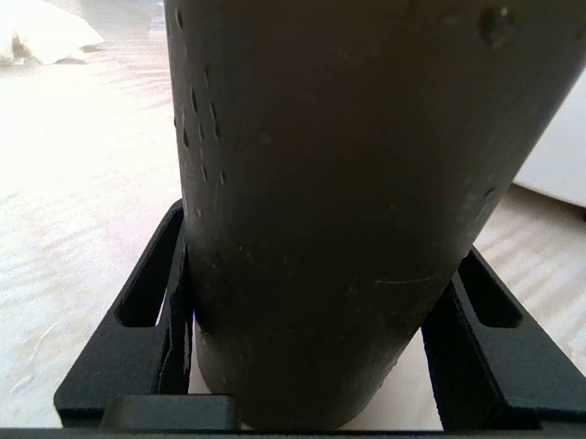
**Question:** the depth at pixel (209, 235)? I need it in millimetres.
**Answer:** Pixel (209, 235) sits 64 mm from the camera.

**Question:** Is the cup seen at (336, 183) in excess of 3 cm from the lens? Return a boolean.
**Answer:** true

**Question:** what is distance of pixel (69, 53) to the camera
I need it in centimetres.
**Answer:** The camera sees pixel (69, 53) at a depth of 30.4 cm.

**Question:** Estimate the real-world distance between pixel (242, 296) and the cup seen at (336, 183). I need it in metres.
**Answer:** A straight line from pixel (242, 296) to the cup seen at (336, 183) would be 0.029 m long.

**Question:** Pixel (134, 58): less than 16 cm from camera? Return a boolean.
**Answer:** false

